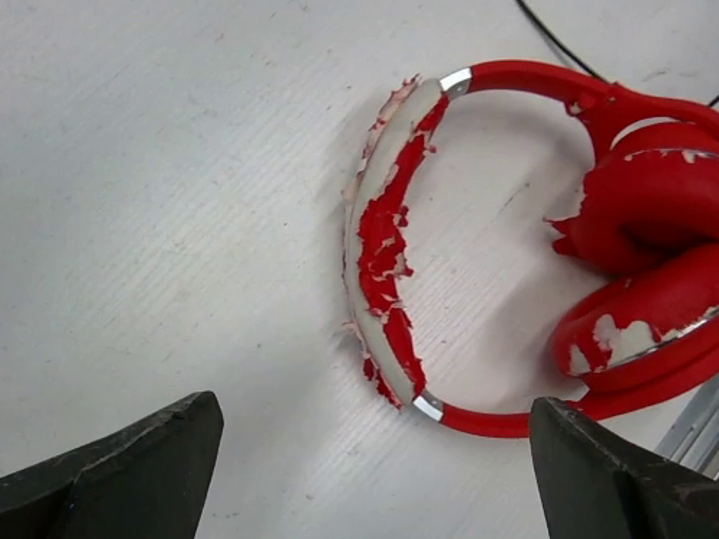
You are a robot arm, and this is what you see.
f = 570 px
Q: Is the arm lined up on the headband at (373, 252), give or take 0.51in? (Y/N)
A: N
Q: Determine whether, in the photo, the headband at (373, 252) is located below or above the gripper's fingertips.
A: above
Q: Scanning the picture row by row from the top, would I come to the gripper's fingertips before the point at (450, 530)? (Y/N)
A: Y
